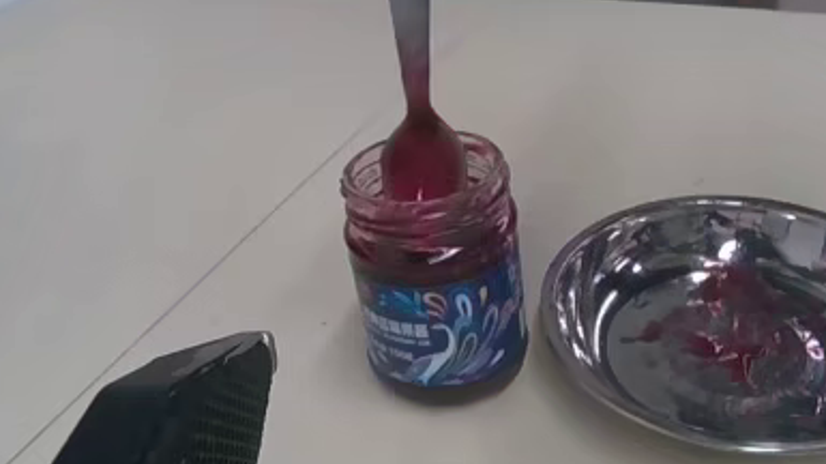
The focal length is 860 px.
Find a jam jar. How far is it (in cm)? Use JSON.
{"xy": [438, 263], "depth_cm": 24.9}
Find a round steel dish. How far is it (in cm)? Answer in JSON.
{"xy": [709, 316], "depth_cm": 31.2}
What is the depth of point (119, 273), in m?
0.363
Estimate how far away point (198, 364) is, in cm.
8.3
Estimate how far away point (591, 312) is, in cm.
30.6
